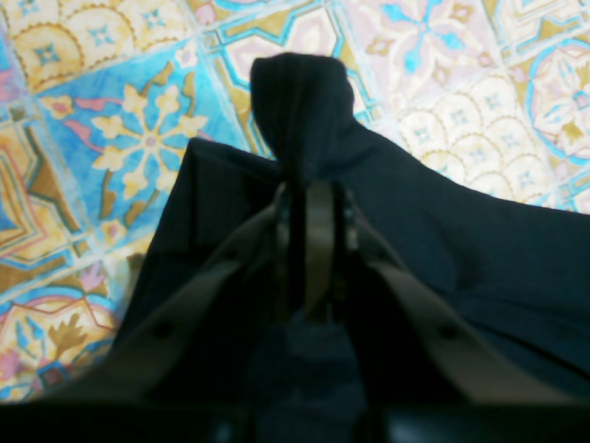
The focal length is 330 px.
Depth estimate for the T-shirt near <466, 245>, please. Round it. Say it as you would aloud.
Twenty centimetres
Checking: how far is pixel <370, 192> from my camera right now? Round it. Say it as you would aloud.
Nineteen centimetres
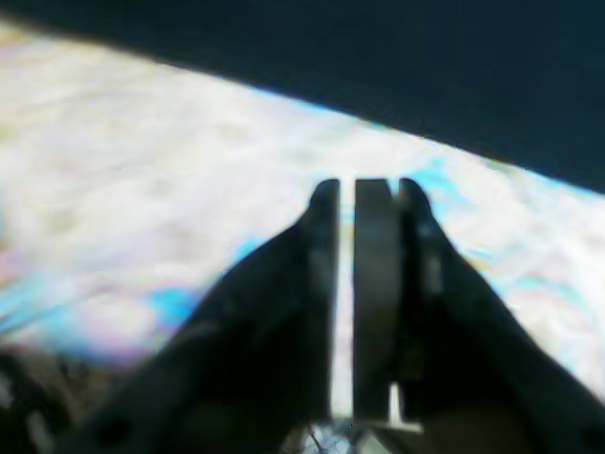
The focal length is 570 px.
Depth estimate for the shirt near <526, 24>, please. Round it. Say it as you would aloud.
Twenty-three centimetres
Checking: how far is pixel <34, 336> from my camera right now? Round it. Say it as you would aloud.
Twenty centimetres
